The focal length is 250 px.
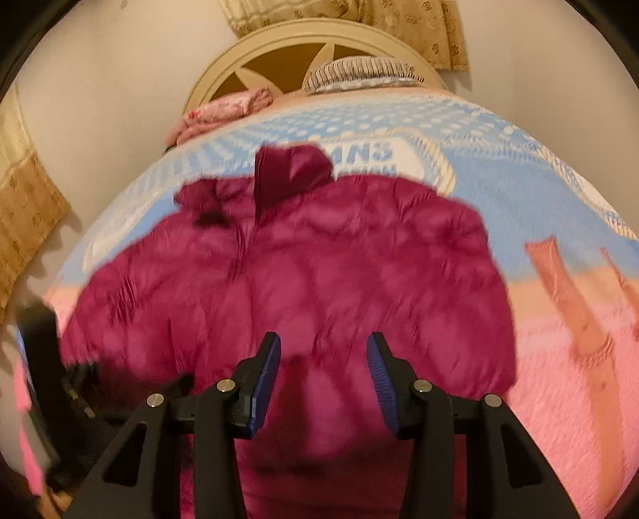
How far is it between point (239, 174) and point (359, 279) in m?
0.369

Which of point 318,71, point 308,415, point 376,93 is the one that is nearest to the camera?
point 308,415

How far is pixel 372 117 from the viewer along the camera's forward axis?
515mm

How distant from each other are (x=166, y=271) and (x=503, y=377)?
30.5cm

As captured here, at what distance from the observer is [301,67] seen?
110.3 centimetres

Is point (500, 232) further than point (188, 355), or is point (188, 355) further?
point (500, 232)

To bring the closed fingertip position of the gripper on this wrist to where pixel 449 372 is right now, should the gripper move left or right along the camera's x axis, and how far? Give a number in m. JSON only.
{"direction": "right", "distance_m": 0.072}

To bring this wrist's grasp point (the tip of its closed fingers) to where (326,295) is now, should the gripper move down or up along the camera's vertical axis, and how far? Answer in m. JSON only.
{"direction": "up", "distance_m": 0.022}

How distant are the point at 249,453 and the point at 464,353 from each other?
13.8 cm

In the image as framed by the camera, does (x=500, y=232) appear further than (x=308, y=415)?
Yes

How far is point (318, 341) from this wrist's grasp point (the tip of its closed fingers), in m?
0.020

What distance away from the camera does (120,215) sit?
51.9cm

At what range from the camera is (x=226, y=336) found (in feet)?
0.527

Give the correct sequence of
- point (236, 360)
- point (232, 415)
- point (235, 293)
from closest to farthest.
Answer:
point (232, 415) → point (236, 360) → point (235, 293)

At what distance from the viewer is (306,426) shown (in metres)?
0.116

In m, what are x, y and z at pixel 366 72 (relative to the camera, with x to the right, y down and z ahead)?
(0.224, -1.007, 0.911)

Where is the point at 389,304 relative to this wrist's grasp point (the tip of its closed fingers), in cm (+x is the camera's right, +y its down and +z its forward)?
(4.3, -1.7, 2.5)

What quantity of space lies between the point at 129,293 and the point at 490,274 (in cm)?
33.2

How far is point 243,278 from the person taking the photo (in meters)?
0.194

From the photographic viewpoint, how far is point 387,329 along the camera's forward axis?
0.479 ft

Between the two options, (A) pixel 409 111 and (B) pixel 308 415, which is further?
(A) pixel 409 111

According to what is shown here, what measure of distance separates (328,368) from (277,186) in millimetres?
180

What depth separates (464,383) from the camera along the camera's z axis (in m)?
0.113

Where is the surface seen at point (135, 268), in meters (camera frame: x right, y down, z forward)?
(-0.218, -0.005, 0.226)

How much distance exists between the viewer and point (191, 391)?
15.3 centimetres

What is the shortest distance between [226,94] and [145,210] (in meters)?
1.342

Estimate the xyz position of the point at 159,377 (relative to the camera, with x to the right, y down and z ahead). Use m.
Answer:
(-0.126, 0.081, 0.148)
